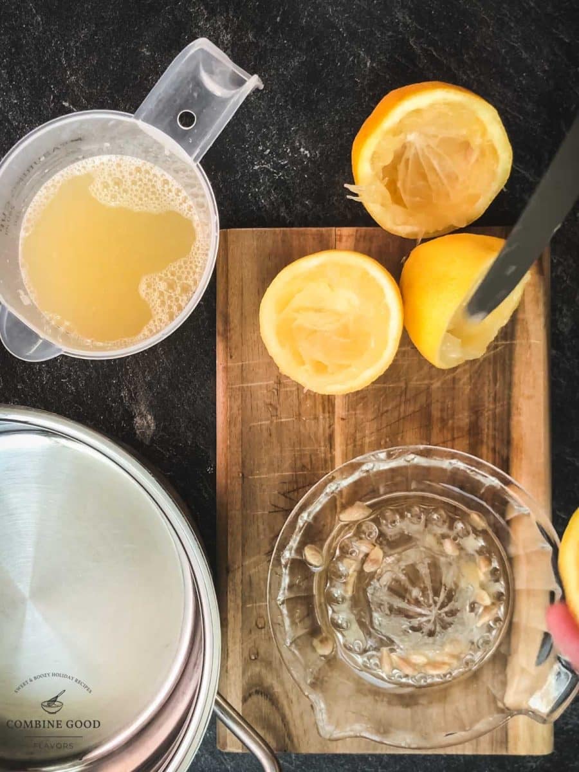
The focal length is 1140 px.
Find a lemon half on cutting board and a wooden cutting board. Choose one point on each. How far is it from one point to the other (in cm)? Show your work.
Lemon half on cutting board: at (429, 159), depth ~ 49.5 cm
Wooden cutting board: at (332, 436), depth ~ 51.1 cm
Difference across the image ~ 12.8 cm
Depth difference = 51.1 - 49.5 = 1.6 cm
Straight-line distance = sqrt(difference across the image**2 + depth difference**2) = sqrt(12.8**2 + 1.6**2) = 12.9 cm
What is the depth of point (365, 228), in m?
0.505
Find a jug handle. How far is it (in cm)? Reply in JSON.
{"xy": [197, 96], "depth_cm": 49.5}
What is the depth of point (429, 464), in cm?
49.4
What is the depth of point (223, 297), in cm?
50.8
